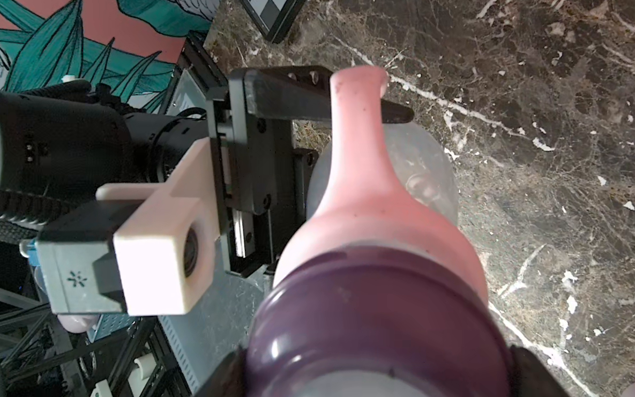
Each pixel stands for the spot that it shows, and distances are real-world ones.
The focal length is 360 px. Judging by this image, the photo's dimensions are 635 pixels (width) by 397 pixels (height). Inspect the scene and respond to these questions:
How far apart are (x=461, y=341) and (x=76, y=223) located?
128 millimetres

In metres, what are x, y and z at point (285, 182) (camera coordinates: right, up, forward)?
(-0.017, 0.010, 0.220)

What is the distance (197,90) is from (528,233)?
606 mm

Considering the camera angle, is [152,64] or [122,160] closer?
[122,160]

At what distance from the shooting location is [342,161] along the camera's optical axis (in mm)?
108

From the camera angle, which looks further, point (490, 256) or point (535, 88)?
point (490, 256)

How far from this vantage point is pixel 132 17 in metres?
0.634

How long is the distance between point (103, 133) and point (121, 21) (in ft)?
1.727

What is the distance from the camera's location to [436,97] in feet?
1.263

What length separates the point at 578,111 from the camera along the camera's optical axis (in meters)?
0.293

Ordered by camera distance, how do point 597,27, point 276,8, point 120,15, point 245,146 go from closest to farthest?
point 245,146, point 597,27, point 276,8, point 120,15

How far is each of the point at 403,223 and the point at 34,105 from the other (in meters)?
0.193

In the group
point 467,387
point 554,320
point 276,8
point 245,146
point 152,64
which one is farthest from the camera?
point 152,64

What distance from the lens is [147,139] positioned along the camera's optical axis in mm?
238

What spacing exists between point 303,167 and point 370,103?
0.400ft

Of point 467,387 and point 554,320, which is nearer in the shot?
point 467,387

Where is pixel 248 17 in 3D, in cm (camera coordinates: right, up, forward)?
(-10.8, 27.5, 58.7)

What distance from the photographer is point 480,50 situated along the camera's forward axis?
34.6cm

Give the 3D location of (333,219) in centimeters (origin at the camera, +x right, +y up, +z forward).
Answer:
(0.5, -0.5, 10.2)

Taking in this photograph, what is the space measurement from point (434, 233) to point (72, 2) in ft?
2.245

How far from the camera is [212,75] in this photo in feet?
2.187

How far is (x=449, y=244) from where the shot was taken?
9.3 centimetres

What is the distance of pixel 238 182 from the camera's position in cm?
19.8
